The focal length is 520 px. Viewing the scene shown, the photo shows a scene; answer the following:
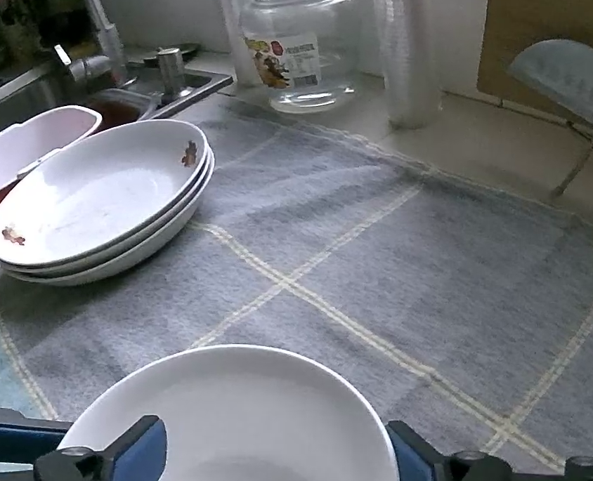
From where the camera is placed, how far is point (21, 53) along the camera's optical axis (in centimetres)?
104.6

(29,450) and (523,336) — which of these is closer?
(29,450)

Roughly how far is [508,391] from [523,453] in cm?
3.3

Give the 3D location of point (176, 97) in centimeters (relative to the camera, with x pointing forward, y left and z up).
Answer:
(58.8, 13.7, 16.9)

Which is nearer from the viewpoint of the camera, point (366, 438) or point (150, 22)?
point (366, 438)

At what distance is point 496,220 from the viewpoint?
0.314 metres

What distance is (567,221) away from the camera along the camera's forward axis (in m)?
0.303

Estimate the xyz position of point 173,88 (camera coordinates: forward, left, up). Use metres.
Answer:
(0.592, 0.142, 0.182)

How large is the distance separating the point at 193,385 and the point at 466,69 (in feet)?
1.301

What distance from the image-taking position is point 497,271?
0.921ft

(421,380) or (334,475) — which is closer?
(334,475)

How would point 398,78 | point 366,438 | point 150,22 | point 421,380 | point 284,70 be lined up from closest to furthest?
point 366,438 → point 421,380 → point 398,78 → point 284,70 → point 150,22

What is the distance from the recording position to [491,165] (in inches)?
14.39

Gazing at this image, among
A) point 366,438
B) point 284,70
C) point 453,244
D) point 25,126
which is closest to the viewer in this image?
point 366,438

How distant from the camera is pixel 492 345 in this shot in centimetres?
24.2

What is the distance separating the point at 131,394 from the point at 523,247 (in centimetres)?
23.7

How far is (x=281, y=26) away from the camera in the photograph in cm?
43.5

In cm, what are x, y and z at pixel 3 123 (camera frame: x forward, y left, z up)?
(91.0, 57.4, 24.9)

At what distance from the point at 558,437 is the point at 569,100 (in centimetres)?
21.0

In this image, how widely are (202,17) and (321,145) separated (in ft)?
1.278

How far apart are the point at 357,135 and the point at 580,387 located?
271mm

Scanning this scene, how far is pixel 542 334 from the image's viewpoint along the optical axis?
0.791 feet

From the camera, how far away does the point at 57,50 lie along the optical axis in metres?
0.668
